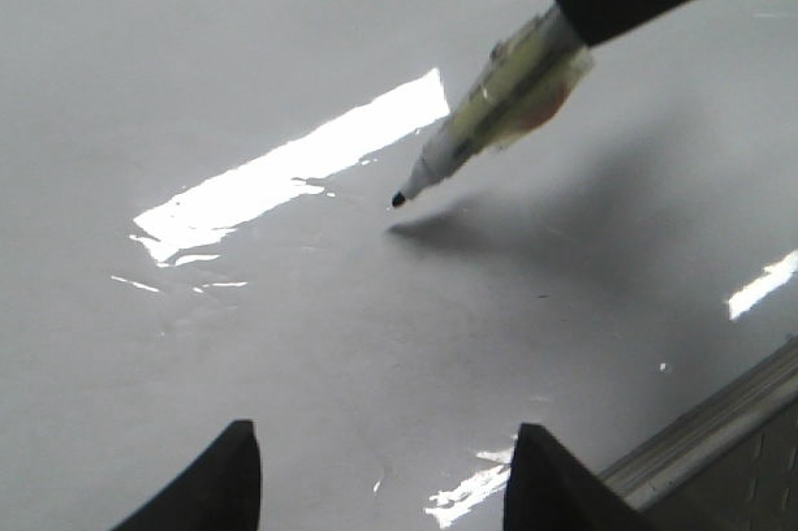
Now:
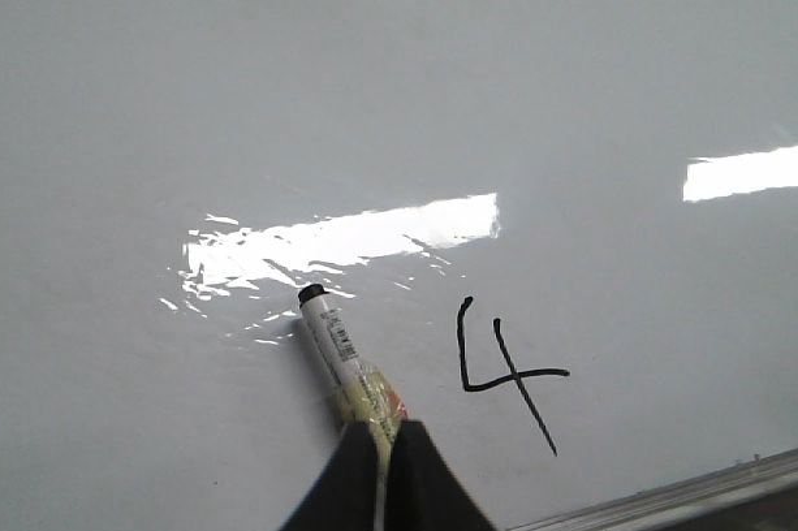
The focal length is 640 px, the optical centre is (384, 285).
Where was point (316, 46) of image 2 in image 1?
out of view
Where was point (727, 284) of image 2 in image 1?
[721, 114]
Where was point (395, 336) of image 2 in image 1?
[314, 321]
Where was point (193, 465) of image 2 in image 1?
out of view
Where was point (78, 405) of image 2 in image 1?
out of view
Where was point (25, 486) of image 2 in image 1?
out of view
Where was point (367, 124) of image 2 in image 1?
[196, 40]
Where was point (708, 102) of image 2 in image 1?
out of view
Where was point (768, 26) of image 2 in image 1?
out of view
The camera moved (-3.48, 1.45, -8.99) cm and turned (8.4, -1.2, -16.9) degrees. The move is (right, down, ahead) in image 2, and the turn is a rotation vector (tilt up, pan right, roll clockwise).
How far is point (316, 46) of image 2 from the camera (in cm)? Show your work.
Match in image 1: out of view, so can't triangulate
Depth ~ 37.7 cm
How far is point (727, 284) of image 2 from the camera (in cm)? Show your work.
Match in image 1: (721, 114)
Lens distortion: small
Without the rotation = (721, 114) rotated by (-8.4, 1.2, 16.9) degrees = (754, 314)
Disparity in y = 314 - 284 = 30 px
Pixels from centre = 314 - 285 = 29 px
Depth = (focal length * move down - pixels from centre * move ahead) / disparity = (640 * 1.45 - 29 * (-8.99)) / 30 = (928 - (-260.71)) / 30 = 1188.71 / 30 = 39.6 cm
